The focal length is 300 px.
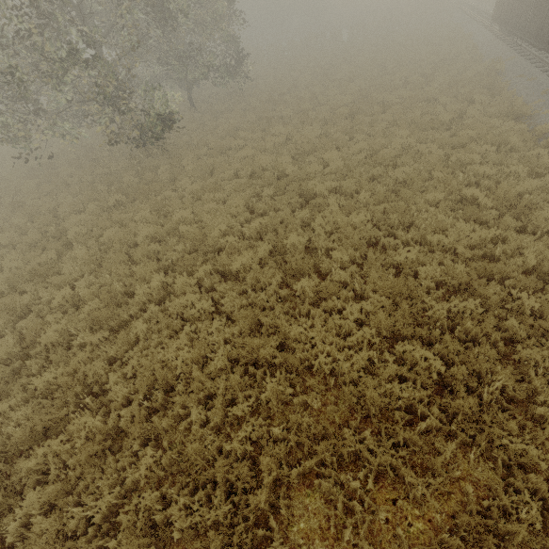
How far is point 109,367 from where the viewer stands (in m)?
6.59

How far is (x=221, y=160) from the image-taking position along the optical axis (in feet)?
46.4

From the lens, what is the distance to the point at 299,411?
5267 mm

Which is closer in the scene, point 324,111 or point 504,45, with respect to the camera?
point 324,111

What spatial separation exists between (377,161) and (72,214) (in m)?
12.3

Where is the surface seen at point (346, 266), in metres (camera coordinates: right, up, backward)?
(1.85, 0.20, -7.70)

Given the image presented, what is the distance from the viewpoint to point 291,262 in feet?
25.2

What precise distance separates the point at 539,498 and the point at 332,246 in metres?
6.00

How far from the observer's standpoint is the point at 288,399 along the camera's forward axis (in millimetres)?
5611

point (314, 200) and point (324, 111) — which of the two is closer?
point (314, 200)

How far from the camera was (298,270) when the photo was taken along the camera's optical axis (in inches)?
302

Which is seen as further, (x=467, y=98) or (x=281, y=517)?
(x=467, y=98)

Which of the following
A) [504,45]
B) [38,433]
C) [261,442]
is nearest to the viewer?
[261,442]

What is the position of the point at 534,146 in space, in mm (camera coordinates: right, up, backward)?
(9311, 4593, -10314)

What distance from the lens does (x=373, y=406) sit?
5.08 meters

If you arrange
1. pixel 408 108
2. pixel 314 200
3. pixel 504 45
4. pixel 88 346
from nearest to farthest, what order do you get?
pixel 88 346 → pixel 314 200 → pixel 408 108 → pixel 504 45

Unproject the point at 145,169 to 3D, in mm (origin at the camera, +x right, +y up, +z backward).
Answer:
(-5992, 4935, -14076)

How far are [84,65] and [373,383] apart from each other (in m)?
14.7

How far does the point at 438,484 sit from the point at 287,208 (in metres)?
7.83

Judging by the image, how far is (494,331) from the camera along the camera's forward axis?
5727mm

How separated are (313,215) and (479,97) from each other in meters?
11.5

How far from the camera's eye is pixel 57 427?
234 inches
